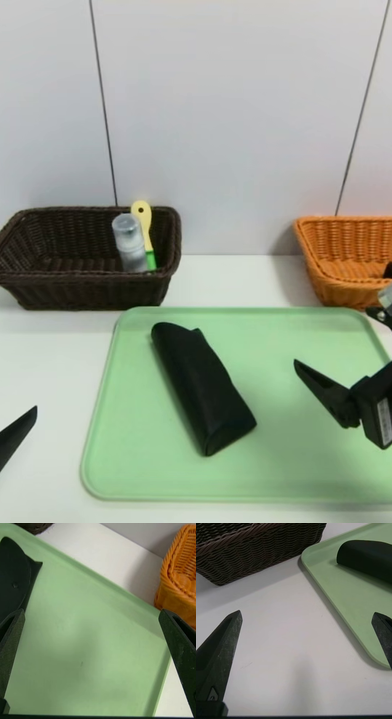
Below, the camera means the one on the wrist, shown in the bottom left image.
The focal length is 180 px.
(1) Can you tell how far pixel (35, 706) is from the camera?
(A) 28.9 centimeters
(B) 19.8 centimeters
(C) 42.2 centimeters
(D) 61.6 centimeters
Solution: B
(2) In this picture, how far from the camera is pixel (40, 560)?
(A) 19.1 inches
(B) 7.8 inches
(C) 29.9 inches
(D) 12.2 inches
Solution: D
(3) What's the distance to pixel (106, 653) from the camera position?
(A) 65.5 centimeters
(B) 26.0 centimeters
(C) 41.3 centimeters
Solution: B
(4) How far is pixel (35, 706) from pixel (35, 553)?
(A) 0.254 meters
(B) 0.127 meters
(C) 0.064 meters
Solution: A
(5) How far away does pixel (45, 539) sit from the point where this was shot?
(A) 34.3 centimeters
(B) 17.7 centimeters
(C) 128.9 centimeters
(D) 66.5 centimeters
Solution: A
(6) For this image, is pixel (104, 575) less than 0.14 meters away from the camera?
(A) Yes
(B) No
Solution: B
